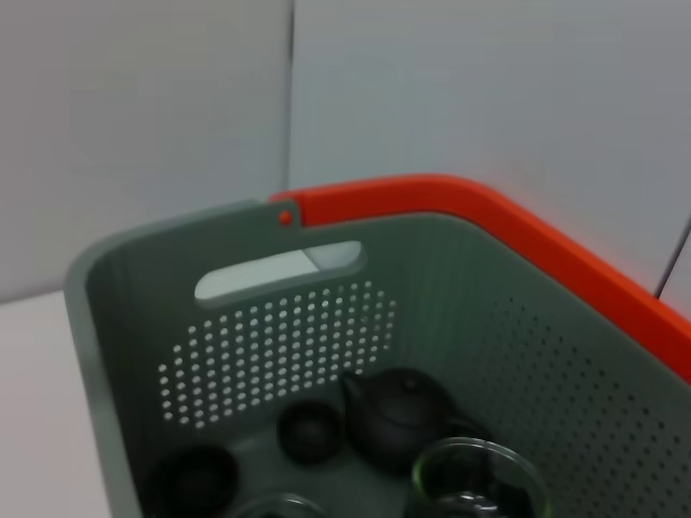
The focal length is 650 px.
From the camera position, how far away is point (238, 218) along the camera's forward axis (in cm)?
36.3

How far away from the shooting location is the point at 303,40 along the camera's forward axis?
0.551 metres

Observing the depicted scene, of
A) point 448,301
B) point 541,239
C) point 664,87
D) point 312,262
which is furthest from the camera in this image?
point 312,262

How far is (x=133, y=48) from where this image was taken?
50.9 centimetres

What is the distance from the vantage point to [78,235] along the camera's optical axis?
58.5 centimetres

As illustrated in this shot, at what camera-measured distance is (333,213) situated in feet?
1.297

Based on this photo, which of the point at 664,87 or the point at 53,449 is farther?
the point at 53,449

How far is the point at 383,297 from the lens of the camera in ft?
1.478

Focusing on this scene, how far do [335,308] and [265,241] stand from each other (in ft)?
0.269

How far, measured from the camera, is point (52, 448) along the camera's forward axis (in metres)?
0.453

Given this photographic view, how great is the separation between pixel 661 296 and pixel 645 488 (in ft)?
0.336

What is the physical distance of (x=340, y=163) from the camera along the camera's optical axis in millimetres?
557

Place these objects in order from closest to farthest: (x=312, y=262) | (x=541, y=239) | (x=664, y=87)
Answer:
(x=664, y=87) < (x=541, y=239) < (x=312, y=262)

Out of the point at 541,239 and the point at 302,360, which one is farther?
the point at 302,360

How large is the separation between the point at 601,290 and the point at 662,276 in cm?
2.9

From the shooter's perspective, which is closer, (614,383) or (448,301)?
(614,383)

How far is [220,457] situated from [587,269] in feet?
0.865

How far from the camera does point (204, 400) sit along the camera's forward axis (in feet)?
1.416

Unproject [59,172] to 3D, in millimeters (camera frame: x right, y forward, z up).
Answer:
(-240, 542, 73)

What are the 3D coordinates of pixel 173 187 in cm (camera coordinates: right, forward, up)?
(-16.3, 59.8, 6.8)

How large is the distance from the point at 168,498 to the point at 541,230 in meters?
0.283

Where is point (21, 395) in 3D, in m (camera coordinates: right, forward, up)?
(-0.245, 0.488, -0.099)

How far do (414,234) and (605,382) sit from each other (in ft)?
0.472
